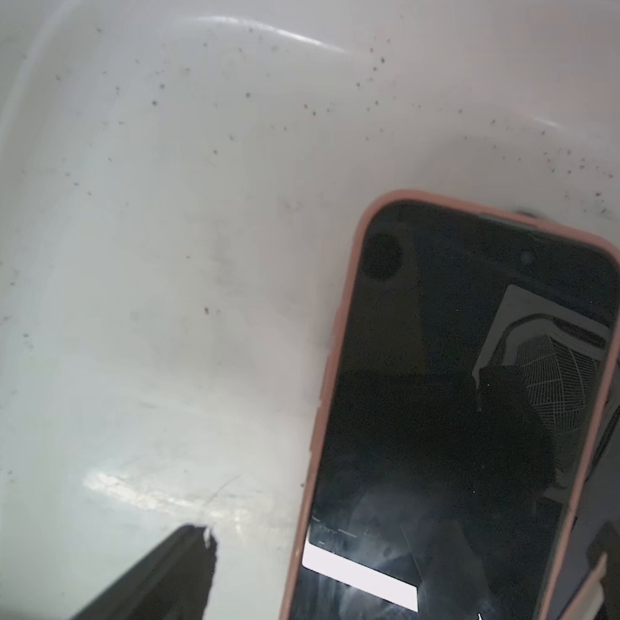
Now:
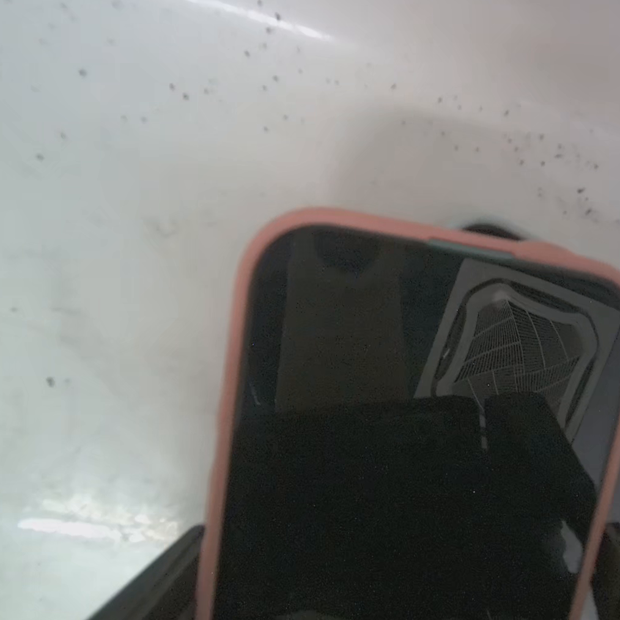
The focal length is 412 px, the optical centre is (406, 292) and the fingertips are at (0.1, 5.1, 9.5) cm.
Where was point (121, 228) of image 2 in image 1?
[263, 205]
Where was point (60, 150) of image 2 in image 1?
[228, 148]
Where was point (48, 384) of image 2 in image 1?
[205, 312]
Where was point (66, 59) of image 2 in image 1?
[239, 85]
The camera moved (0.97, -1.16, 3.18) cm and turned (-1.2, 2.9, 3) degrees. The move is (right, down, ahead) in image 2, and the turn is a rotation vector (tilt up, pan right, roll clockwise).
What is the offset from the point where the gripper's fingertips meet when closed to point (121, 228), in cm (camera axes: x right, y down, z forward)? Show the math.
In image 1: (263, 205)
Lens distortion: small
Without the rotation = (263, 205) rotated by (1.2, -2.9, -3) degrees = (234, 203)
Disparity in x = 234 - 121 = 113 px
Pixels from centre = 234 - 406 = -172 px
Depth = (focal length * move right - pixels from centre * move ahead) / disparity = (412 * 0.97 - (-172) * 3.18) / 113 = (399.64 - (-546.96)) / 113 = 946.6 / 113 = 8.4 cm
Right of the camera = (x - centre x) * depth / focal length = (121 - 406) * 8.4 / 412 = -5.8 cm
Down from the camera = (y - centre y) * depth / focal length = (228 - 292) * 8.4 / 412 = -1.3 cm
From the fingertips = (right, down, depth) - fingertips = (-5.8, -1.3, 8.4) - (0.1, 5.1, 9.5) = (-5.9, -6.4, -1.1) cm
Between the fingers? no
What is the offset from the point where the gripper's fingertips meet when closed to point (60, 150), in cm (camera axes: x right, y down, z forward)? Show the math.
In image 1: (228, 148)
Lens distortion: small
Without the rotation = (228, 148) rotated by (1.2, -2.9, -3) degrees = (193, 145)
Disparity in x = 193 - 60 = 133 px
Pixels from centre = 193 - 406 = -213 px
Depth = (focal length * move right - pixels from centre * move ahead) / disparity = (412 * 0.97 - (-213) * 3.18) / 133 = (399.64 - (-677.34)) / 133 = 1076.98 / 133 = 8.1 cm
Right of the camera: about -6.8 cm
Down from the camera: about -2.6 cm
From the fingertips = (right, down, depth) - fingertips = (-6.8, -2.6, 8.1) - (0.1, 5.1, 9.5) = (-6.9, -7.7, -1.4) cm
Between the fingers? no
